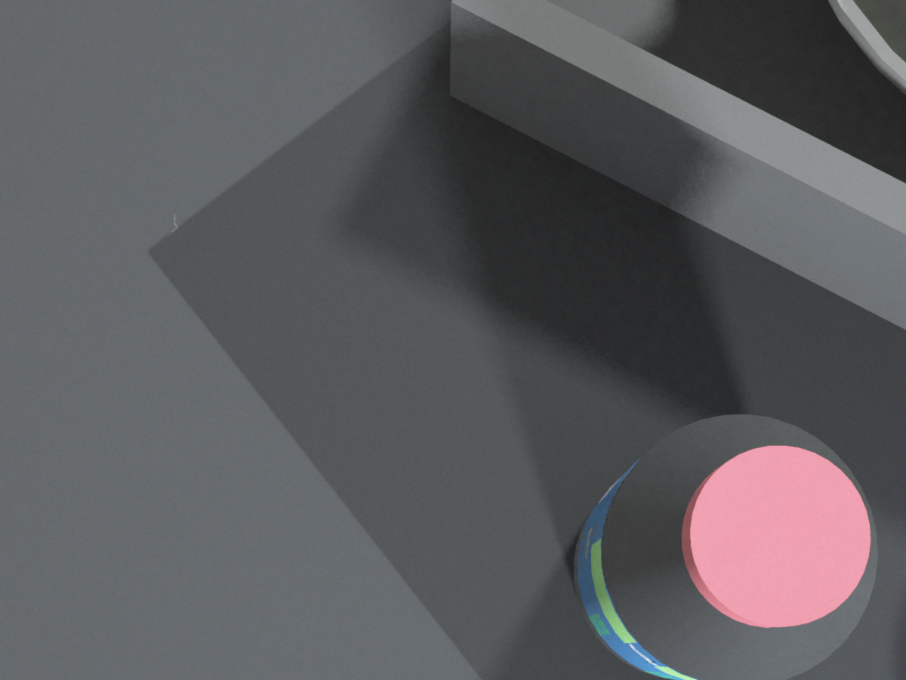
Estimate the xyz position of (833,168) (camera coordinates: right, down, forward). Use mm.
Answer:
(78, -35, 441)

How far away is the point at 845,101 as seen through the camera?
0.518 m

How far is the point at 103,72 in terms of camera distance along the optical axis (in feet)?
1.710

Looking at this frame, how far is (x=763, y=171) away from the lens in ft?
1.469

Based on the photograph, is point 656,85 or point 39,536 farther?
point 39,536

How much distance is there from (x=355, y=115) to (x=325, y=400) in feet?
0.228

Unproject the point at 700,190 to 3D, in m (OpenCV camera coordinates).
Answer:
(0.056, -0.034, 0.488)

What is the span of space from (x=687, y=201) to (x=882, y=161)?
51 millimetres

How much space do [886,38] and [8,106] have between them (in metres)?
0.209

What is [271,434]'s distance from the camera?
1.668ft

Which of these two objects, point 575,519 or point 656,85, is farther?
point 575,519

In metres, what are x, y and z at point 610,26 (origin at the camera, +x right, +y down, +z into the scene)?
(0.038, -0.076, 0.520)

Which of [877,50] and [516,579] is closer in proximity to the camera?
[877,50]

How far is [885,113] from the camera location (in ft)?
1.697

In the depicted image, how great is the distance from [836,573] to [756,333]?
16.2 centimetres

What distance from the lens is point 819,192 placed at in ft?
1.450

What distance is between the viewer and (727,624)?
37.7 cm

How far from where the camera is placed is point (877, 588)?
50.4cm

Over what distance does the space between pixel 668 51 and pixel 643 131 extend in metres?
0.061

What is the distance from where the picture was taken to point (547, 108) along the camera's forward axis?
19.16 inches

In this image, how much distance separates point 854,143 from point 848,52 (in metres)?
0.023
